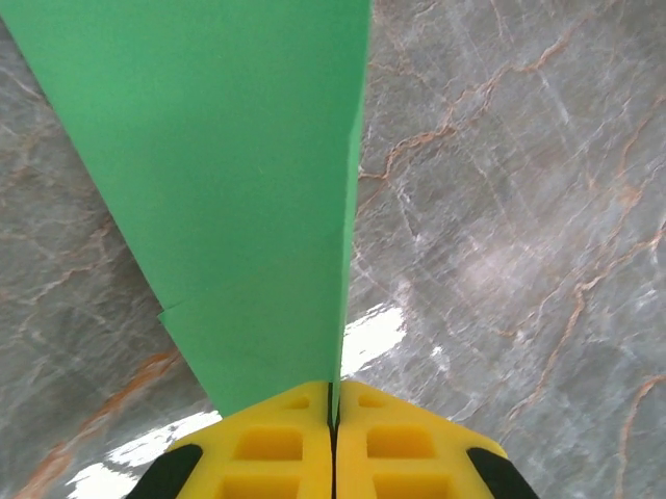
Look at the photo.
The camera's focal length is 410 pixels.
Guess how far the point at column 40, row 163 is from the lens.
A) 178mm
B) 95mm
B
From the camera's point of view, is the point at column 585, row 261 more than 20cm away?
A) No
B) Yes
A
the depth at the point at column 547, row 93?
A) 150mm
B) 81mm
A
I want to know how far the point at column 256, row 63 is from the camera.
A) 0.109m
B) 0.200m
A
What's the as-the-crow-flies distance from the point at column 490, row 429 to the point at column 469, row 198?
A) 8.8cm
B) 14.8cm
A
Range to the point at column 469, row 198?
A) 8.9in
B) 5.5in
B
